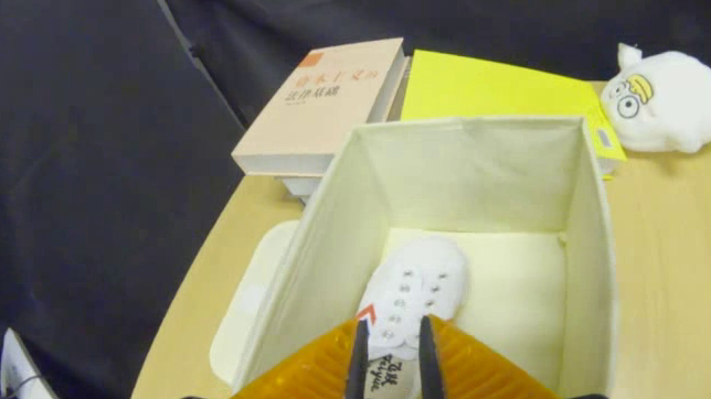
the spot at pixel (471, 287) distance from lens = 0.312 meters
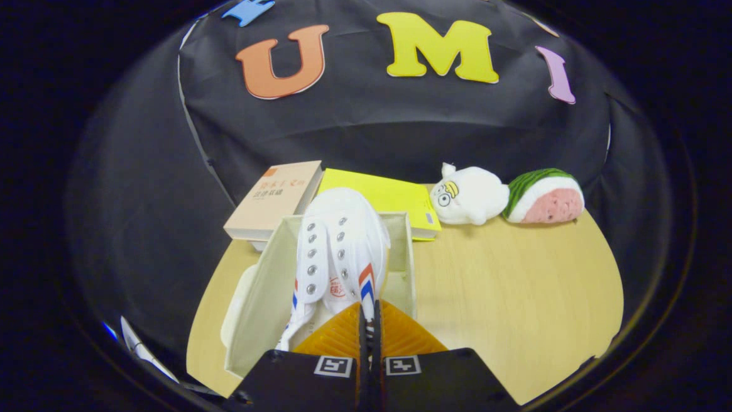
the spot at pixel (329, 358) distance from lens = 0.059 meters
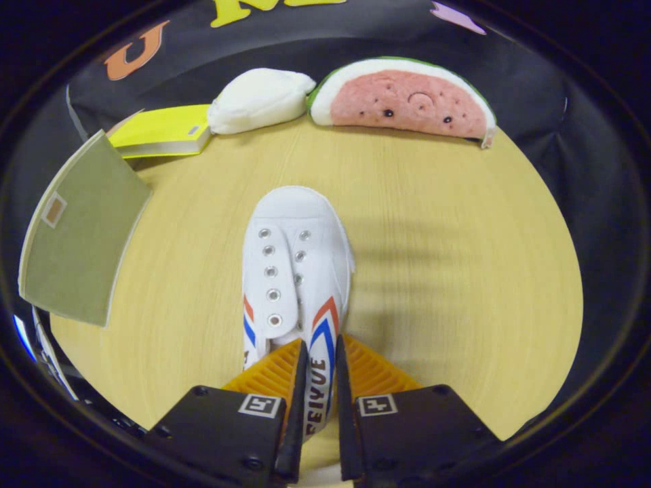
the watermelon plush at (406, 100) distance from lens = 0.213 meters
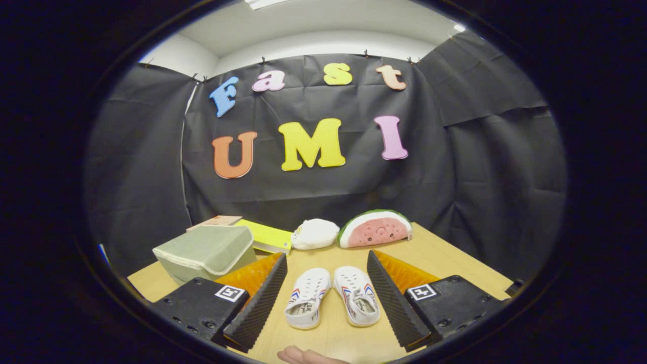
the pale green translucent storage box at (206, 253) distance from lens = 0.236 meters
